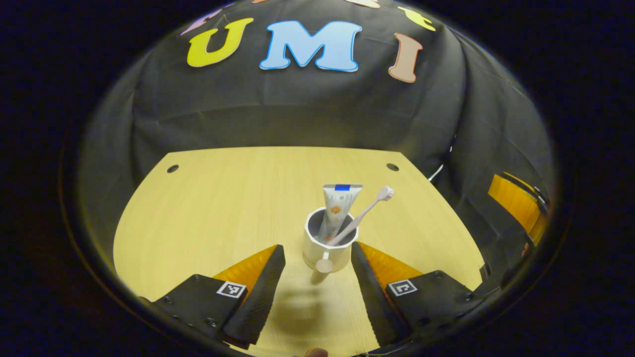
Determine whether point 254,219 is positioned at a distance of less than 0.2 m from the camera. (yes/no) No.
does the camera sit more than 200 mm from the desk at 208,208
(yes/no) Yes.
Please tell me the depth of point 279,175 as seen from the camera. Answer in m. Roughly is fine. Roughly 0.49 m.
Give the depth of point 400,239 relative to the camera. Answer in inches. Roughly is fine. Roughly 14 in.
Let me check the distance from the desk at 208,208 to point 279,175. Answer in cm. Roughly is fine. Roughly 24 cm.
